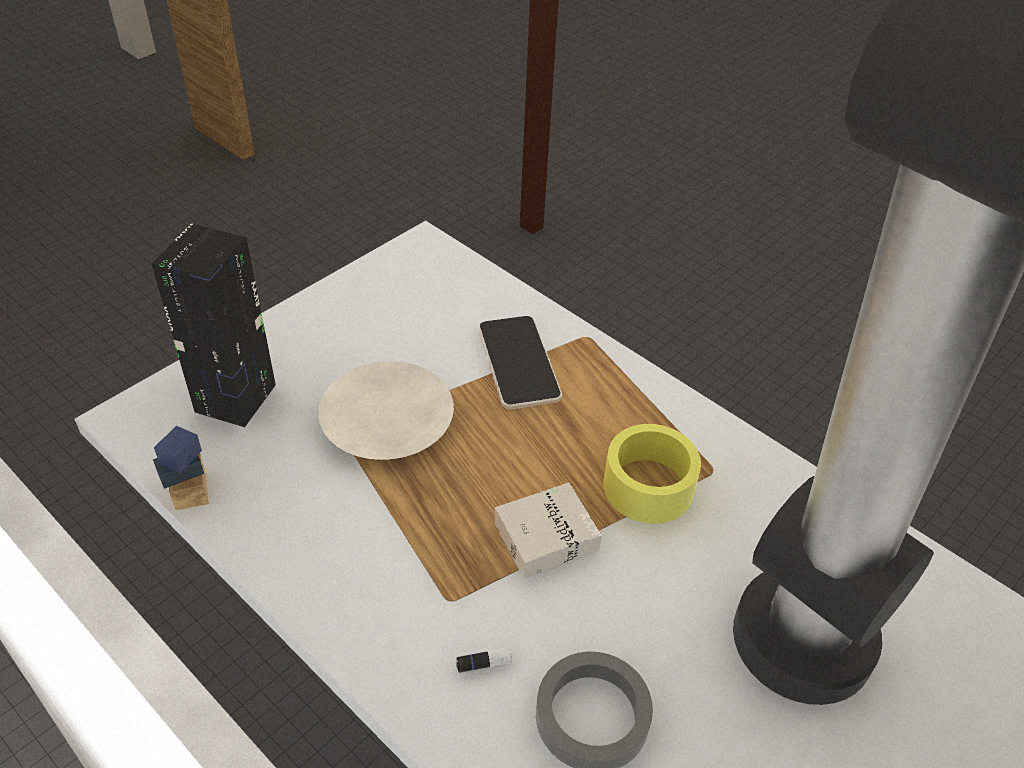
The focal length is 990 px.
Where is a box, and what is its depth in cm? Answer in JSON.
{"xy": [216, 322], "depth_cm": 99.7}
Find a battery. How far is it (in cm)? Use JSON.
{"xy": [483, 660], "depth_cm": 90.3}
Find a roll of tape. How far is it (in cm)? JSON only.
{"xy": [606, 672], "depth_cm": 89.7}
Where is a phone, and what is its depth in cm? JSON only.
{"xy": [519, 362], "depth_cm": 118.2}
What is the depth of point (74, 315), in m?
2.289
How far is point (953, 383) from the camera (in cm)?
58.9
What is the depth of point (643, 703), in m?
0.867
